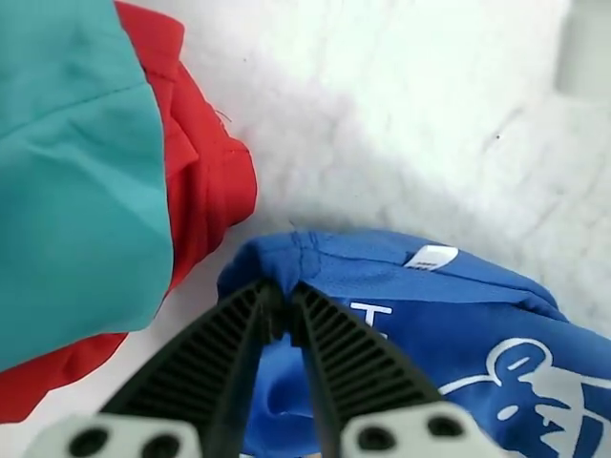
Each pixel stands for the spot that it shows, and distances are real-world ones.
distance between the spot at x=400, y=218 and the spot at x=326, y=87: 7.0 centimetres
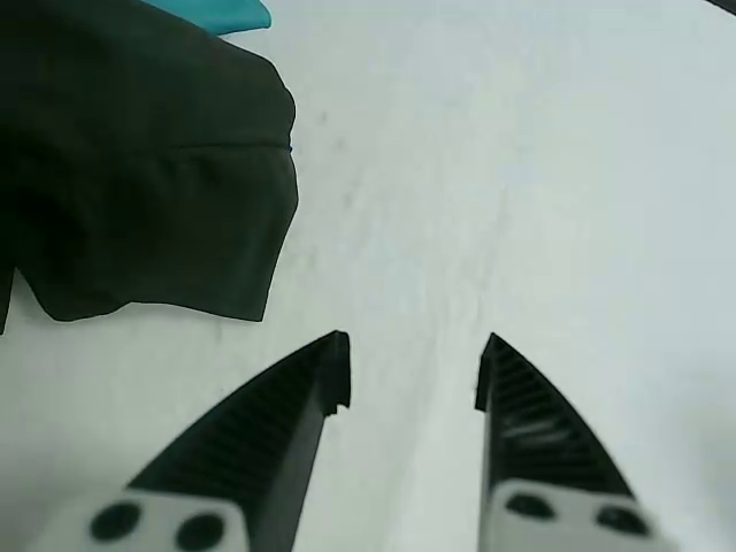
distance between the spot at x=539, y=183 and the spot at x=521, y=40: 10.5 centimetres
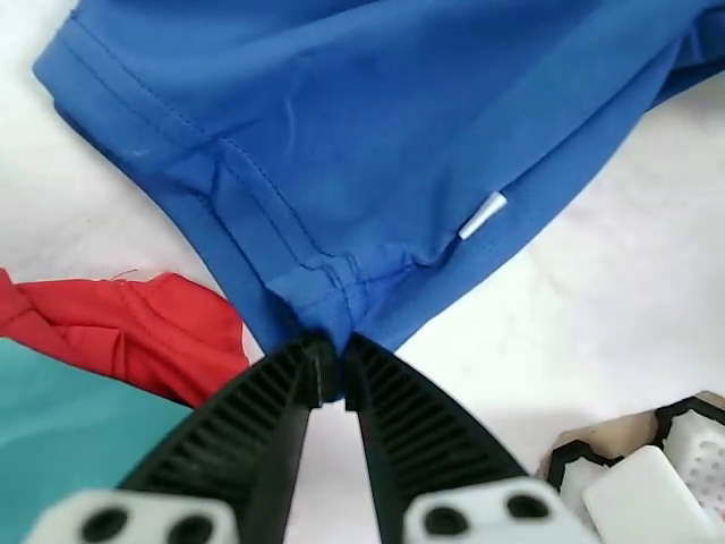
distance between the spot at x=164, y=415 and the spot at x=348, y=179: 10.7 centimetres
